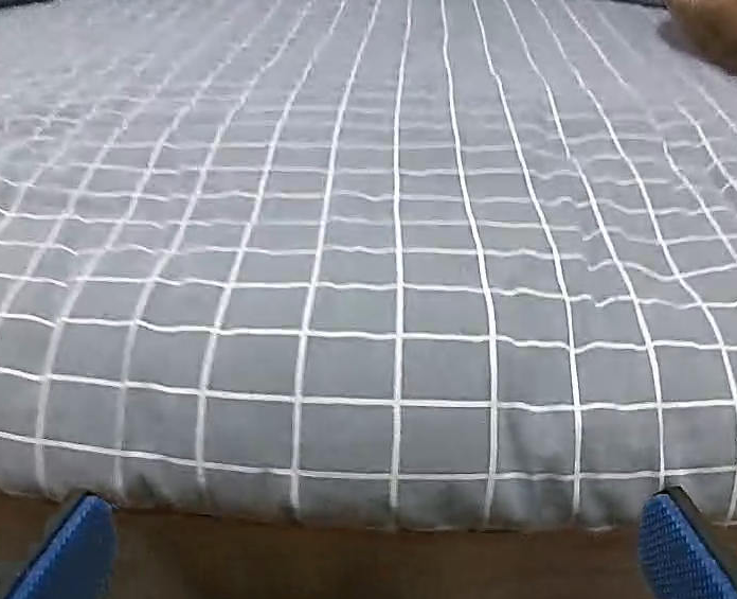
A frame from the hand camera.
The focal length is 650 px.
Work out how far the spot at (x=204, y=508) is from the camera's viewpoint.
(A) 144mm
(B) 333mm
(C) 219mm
B
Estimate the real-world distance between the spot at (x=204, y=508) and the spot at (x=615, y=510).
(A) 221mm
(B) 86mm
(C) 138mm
A
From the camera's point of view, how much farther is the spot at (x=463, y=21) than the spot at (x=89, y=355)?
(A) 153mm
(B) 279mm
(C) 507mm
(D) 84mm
C
